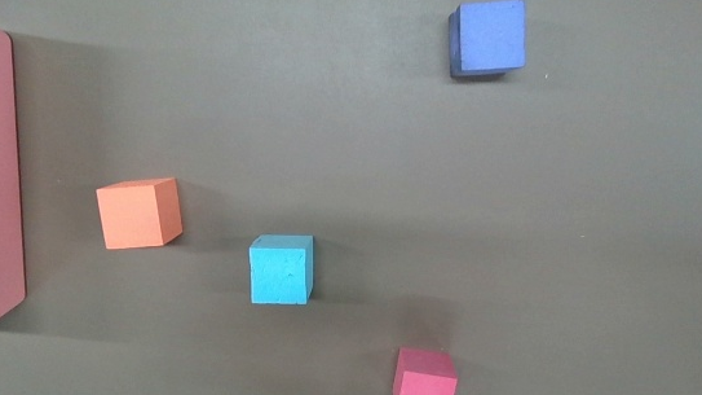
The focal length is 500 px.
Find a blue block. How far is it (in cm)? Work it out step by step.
Location: (485, 29)
Edge pixels: (450, 38), (524, 38)
Size in pixels = 524 - 450 = 74 px
Real size ≈ 6.8 cm
Distance from the camera = focal length · real size / size in pixels = 500 · 6.8 / 74 = 45.9 cm
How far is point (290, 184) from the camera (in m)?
0.552
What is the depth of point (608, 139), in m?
0.534
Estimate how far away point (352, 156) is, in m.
0.544
